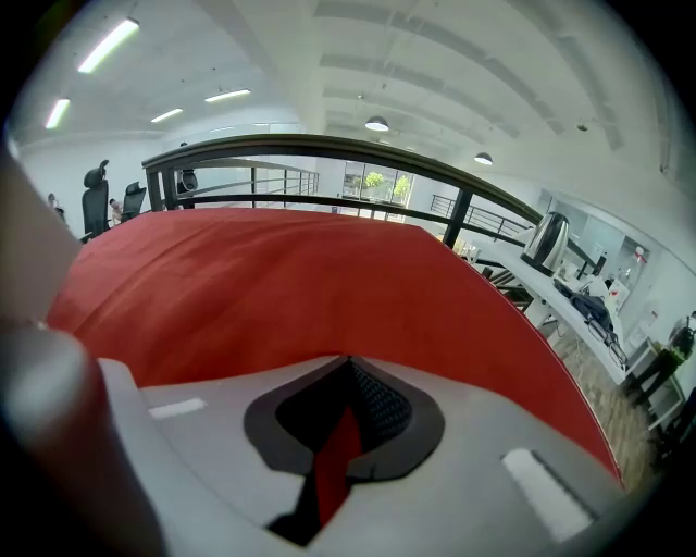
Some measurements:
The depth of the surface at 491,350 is 13.4 centimetres.
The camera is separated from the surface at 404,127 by 451.4 centimetres.
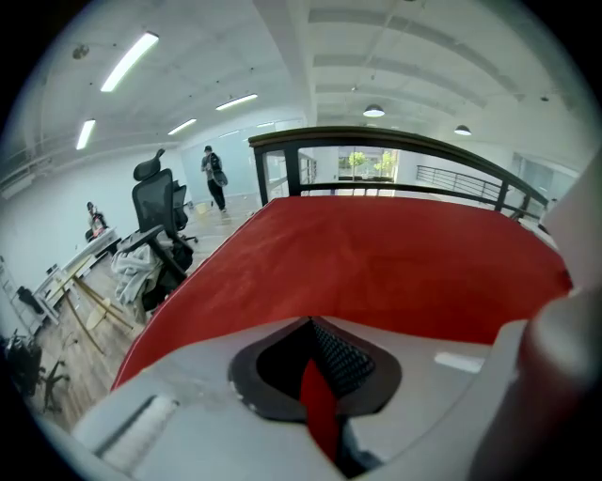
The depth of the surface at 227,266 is 20.3 centimetres.
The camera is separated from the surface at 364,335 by 7.4 centimetres.
